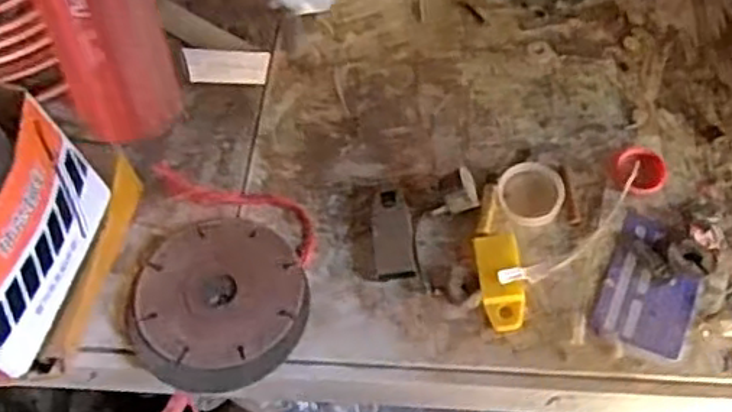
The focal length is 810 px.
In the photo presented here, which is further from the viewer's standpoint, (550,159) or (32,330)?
(550,159)

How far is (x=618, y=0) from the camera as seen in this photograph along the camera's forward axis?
575 mm

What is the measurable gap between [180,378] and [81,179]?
117 millimetres

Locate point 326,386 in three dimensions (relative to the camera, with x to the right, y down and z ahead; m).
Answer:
(-0.022, 0.105, 0.472)

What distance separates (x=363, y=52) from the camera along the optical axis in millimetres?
575

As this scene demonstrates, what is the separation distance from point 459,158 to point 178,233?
17.8 centimetres

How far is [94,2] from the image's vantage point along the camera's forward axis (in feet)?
0.488

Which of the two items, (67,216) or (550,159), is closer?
(67,216)

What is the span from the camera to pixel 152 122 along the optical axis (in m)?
0.168

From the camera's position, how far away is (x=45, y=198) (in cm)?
41.9

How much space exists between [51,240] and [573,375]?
11.12 inches

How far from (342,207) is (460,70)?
131mm

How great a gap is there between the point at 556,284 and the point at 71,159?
0.271 m

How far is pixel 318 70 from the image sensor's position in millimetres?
569

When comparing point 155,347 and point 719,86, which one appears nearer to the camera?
point 155,347

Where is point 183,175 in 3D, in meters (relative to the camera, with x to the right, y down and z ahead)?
(-0.109, -0.018, 0.522)

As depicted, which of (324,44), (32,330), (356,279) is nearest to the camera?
(32,330)

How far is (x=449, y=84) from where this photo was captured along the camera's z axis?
1.820 ft

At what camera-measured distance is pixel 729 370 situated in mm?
427

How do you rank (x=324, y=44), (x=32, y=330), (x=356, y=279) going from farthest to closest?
(x=324, y=44)
(x=356, y=279)
(x=32, y=330)

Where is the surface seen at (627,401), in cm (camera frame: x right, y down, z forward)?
(15.2, 11.4, 45.0)

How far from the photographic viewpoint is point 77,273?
1.497ft

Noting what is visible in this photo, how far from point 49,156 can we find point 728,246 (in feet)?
1.234
